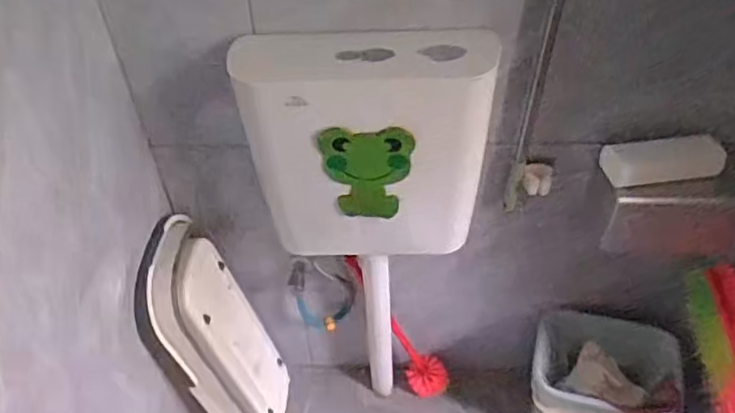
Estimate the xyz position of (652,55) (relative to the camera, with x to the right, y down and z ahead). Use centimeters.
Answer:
(46.2, -24.5, 101.1)

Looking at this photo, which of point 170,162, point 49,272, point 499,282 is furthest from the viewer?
point 499,282

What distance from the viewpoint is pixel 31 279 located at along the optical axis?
70.5 cm

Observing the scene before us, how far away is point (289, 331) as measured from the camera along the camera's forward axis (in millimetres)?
1374

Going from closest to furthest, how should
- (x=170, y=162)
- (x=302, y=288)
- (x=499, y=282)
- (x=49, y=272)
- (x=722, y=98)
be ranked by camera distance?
(x=49, y=272), (x=722, y=98), (x=170, y=162), (x=302, y=288), (x=499, y=282)

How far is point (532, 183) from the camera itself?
40.21 inches

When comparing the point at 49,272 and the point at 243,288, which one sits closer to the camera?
the point at 49,272

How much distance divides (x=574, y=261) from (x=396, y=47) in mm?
668

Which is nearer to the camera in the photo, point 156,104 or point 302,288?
point 156,104

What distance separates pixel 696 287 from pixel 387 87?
68.1cm

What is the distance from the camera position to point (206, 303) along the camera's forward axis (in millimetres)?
1083

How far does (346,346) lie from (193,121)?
61.6 centimetres

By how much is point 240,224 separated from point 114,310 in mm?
325

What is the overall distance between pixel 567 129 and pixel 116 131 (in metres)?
0.764

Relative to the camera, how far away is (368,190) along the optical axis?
917 mm

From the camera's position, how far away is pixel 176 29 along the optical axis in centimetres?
96.6

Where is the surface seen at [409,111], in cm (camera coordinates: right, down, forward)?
(5.9, -13.2, 86.3)

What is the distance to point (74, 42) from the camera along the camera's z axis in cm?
79.7

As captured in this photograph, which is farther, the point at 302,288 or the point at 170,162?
the point at 302,288

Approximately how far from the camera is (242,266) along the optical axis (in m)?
1.242

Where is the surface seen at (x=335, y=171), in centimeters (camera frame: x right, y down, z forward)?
(-4.6, -5.1, 89.5)

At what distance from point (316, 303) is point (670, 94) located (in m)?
0.769

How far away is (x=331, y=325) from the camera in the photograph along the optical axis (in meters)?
1.350
